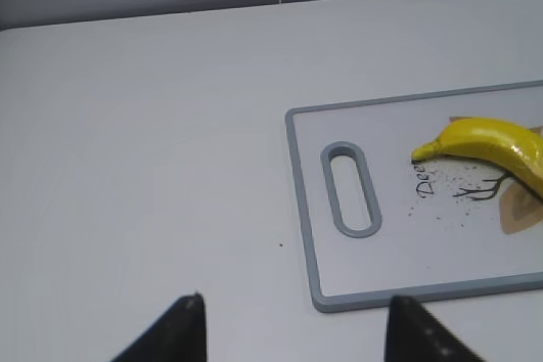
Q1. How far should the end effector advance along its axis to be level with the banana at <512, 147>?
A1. About 310 millimetres.

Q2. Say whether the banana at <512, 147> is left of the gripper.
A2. nope

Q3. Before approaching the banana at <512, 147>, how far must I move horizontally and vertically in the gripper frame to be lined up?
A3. 184 millimetres right / 34 millimetres down.

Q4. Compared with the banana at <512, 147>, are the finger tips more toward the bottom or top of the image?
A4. Bottom.

